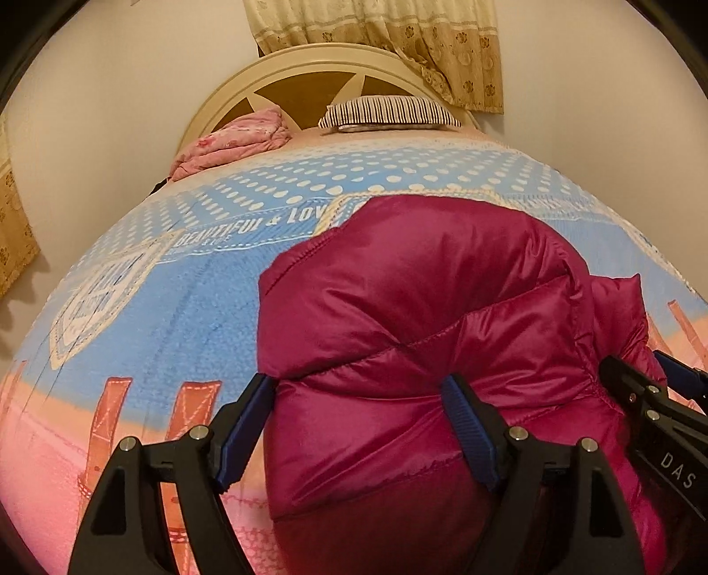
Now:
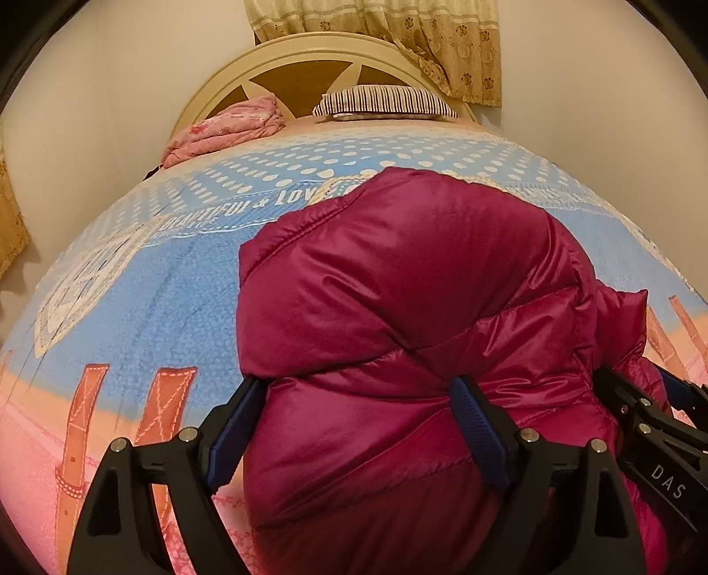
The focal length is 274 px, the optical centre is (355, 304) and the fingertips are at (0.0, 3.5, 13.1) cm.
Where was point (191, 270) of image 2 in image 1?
[210, 288]
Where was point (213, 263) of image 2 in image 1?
[231, 281]
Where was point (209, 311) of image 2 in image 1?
[230, 327]
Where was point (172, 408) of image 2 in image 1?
[198, 419]
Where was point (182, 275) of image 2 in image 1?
[201, 293]
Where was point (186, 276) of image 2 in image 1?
[204, 294]
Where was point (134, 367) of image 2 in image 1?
[158, 381]
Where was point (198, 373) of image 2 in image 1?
[223, 386]
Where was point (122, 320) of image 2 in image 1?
[143, 335]
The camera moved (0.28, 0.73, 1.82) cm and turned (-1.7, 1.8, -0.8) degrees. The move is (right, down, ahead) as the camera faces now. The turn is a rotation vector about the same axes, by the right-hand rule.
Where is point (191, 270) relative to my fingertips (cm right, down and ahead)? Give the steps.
Same point in image 1: (210, 288)
Lens distortion: too large to triangulate
Estimated depth ≈ 25.8 cm
Right of the camera ≈ -17.9 cm
Down from the camera ≈ -3.7 cm
From the fingertips = (right, down, depth) - fingertips = (-17.9, -3.7, 25.8) - (0.0, 3.5, 13.1) = (-17.9, -7.2, 12.7) cm
If I closed now, would that point be between the fingertips? no
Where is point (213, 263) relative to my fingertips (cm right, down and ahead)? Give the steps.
Same point in image 1: (231, 281)
Lens distortion: too large to triangulate
Estimated depth ≈ 26.3 cm
Right of the camera ≈ -15.3 cm
Down from the camera ≈ -4.4 cm
From the fingertips = (right, down, depth) - fingertips = (-15.3, -4.4, 26.3) - (0.0, 3.5, 13.1) = (-15.3, -7.9, 13.2) cm
If I closed now, would that point be between the fingertips? no
